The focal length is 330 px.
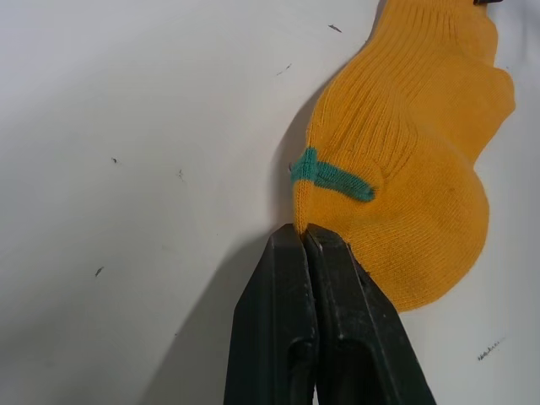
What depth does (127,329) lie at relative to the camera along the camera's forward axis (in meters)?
0.084

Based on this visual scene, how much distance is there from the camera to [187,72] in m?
0.109

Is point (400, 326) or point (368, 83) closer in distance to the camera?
point (400, 326)

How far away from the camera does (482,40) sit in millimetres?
178

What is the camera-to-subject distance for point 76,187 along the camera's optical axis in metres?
0.087

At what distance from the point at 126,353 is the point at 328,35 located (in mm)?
146

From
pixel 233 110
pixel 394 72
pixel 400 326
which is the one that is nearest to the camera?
pixel 400 326

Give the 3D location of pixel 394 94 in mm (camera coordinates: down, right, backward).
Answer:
(-44, 52, -134)

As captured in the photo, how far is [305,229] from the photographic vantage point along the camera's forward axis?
0.295ft

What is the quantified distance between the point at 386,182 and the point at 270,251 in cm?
5.7

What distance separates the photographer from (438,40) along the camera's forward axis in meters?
0.163

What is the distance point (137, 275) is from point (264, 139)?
2.31 inches

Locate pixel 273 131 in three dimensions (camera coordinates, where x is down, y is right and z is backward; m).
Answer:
(-0.025, 0.002, -0.116)

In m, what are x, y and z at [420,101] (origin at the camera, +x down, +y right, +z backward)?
(-0.044, 0.067, -0.143)

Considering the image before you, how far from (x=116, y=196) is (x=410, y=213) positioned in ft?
0.300

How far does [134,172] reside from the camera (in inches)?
3.68

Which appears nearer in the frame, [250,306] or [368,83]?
[250,306]

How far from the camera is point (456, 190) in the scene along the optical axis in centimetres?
11.8

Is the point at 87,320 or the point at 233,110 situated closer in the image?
the point at 87,320

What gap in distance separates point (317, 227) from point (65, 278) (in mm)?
65

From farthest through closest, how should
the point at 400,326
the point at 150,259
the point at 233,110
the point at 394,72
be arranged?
1. the point at 394,72
2. the point at 233,110
3. the point at 150,259
4. the point at 400,326

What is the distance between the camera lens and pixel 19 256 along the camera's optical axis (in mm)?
79

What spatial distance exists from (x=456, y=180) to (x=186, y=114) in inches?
3.85
